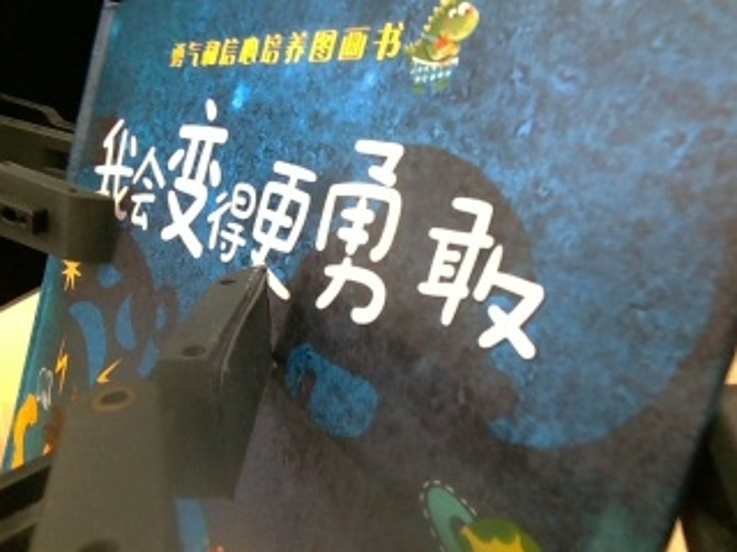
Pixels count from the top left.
What's the depth of the spot at <371, 49> in this frame, in inches? Roughly is fine. Leave out the unit. -> 4
Could you estimate how far the spot at <208, 187> is from the camera, in inches? Roughly is fine. Leave out the unit. -> 5
I'd like to know the distance between the spot at <367, 502> and the spot at <546, 240>. In inches, please. Roughly is fine. Leave out the unit. -> 2
